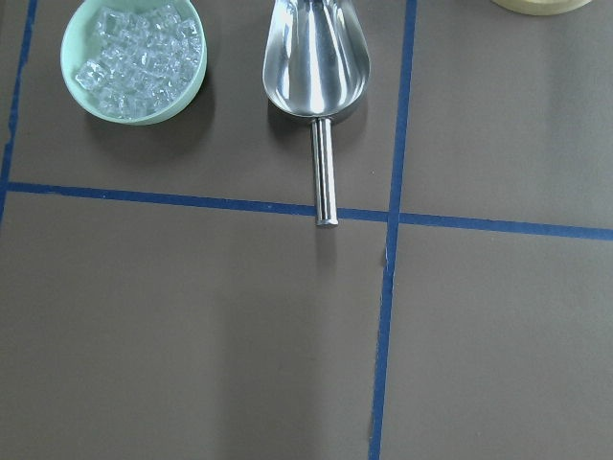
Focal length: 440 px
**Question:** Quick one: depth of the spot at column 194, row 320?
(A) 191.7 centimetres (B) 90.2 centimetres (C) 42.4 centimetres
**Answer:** (C)

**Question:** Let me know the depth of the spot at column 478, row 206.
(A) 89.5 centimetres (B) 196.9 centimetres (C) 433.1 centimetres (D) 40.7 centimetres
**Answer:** (D)

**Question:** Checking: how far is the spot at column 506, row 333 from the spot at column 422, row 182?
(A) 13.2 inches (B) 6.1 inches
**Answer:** (B)

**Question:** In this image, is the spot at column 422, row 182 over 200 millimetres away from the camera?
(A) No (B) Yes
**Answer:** (B)

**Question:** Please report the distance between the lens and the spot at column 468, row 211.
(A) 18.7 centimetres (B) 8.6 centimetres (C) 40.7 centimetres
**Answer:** (C)

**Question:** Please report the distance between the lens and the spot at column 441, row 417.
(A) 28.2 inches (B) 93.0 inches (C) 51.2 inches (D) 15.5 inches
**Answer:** (D)

